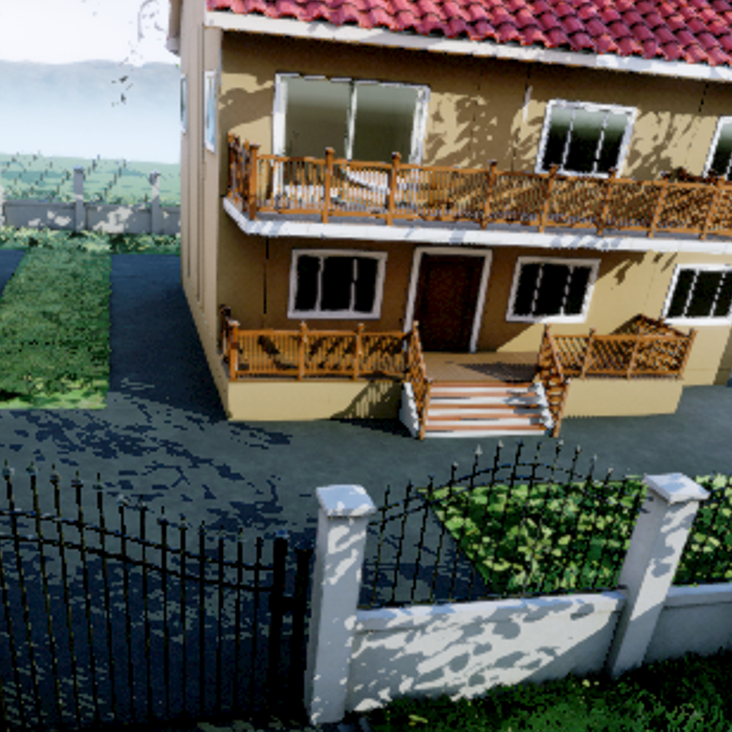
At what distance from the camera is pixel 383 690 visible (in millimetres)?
7393

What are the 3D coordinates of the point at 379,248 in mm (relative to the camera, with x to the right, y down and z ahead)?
(211, -2259, 16637)

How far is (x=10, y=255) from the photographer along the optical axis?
27.2m

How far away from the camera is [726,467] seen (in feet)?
49.1

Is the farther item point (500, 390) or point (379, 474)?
point (500, 390)

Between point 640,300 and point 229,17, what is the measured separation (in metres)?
10.8

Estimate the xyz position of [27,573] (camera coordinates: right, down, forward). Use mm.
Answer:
(-4313, 2643, 9069)

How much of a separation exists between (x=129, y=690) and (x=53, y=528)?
364 centimetres

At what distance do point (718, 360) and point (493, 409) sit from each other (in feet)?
25.4

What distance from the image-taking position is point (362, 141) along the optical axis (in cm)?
2417

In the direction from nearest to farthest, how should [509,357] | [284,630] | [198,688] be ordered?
[198,688], [284,630], [509,357]

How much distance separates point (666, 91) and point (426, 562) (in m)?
11.9

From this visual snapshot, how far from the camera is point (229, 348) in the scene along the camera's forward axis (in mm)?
14945

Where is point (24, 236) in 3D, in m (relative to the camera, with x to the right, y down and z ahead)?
(-13.29, -4.77, 30.20)

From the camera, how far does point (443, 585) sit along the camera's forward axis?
987 cm

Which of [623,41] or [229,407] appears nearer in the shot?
[229,407]

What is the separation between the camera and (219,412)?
15.0 meters

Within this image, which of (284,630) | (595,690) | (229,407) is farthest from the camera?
(229,407)

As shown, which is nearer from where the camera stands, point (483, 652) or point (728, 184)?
point (483, 652)

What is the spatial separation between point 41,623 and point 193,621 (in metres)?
1.74

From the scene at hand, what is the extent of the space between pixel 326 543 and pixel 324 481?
238 inches

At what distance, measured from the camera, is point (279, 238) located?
629 inches

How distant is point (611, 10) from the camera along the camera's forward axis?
17.1 m
